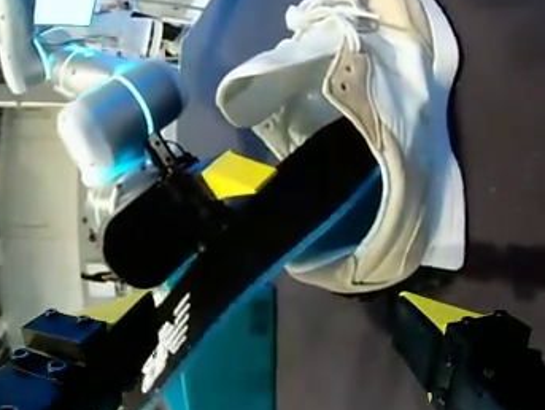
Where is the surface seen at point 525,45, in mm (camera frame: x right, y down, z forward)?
(165, -99, 154)

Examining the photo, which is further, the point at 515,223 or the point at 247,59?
the point at 247,59

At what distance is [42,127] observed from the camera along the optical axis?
231.51 inches

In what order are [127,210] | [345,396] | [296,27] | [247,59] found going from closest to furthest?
[296,27], [127,210], [345,396], [247,59]

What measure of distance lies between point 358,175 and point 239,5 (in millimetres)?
556

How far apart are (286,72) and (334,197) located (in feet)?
0.248

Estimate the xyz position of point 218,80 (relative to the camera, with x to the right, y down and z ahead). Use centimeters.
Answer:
(-11.6, -26.3, 67.3)

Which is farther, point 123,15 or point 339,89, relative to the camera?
point 123,15

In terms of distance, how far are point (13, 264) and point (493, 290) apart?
860.9 centimetres

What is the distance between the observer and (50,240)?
6359 mm

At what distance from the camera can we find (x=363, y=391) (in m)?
0.300

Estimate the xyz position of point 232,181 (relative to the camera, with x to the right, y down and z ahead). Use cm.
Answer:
(-2.3, -1.3, 19.5)

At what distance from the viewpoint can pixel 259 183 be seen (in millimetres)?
191

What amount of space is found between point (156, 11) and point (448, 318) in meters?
4.232

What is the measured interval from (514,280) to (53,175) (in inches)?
307.08

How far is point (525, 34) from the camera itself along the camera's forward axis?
151 mm

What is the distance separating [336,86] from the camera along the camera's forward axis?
175mm

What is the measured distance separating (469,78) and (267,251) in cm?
18.5

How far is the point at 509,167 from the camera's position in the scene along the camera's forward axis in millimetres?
178

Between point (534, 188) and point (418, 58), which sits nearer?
point (534, 188)

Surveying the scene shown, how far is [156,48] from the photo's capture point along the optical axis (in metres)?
3.226

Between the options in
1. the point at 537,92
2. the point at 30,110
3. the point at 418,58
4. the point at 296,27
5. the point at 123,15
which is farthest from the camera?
the point at 30,110

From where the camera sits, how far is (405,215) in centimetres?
18.2
